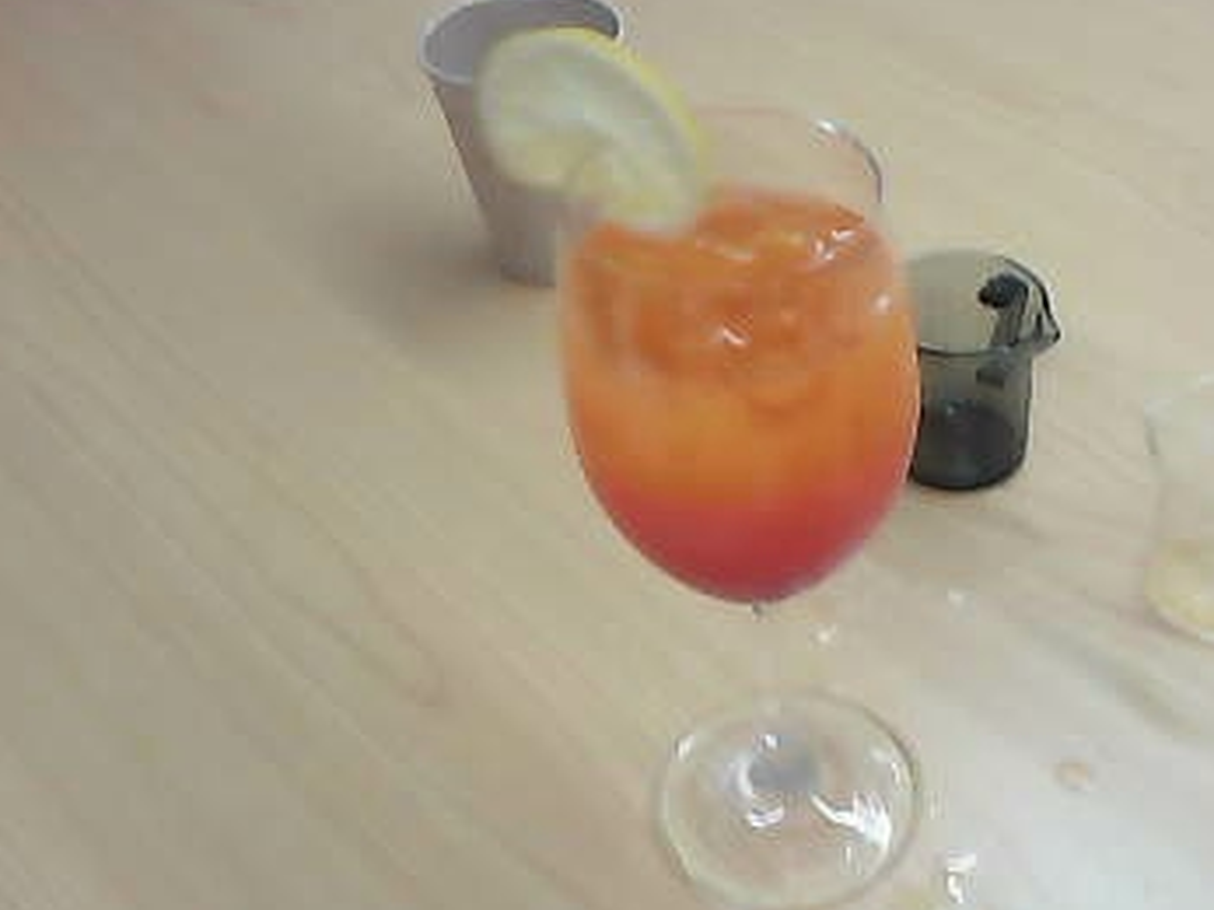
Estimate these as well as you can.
What is the length of the lemon slice at its widest or tallest, whichever is longer? Use centimetres. Round it. Just the number.
5
How far into the scene is the lemon slice, counting from the camera? Use centimetres. Round it. Just the number.
32
